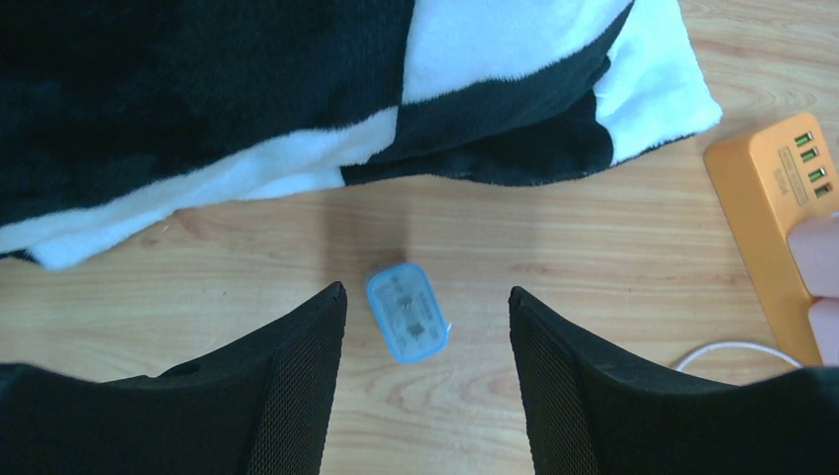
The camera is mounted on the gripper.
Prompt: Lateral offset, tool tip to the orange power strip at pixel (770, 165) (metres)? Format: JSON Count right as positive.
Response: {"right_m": 0.19}

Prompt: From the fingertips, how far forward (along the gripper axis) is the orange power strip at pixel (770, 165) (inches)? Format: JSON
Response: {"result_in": 4}

